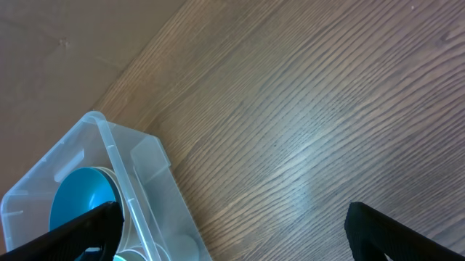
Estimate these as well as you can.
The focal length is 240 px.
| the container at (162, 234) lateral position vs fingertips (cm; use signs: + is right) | -9.2 |
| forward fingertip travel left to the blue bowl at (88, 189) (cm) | 27.4 |
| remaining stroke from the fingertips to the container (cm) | 15.4 |
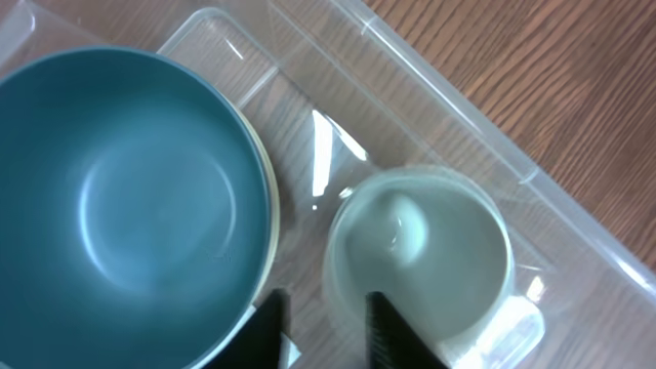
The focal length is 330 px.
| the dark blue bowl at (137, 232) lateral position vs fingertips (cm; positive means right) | -13.2 |
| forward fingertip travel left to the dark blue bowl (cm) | 12.0 |
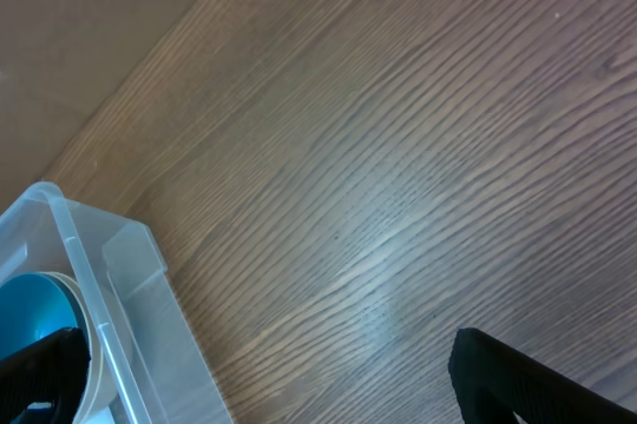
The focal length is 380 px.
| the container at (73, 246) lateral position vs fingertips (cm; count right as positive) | -16.0 |
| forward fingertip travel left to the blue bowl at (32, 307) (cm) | 27.4 |
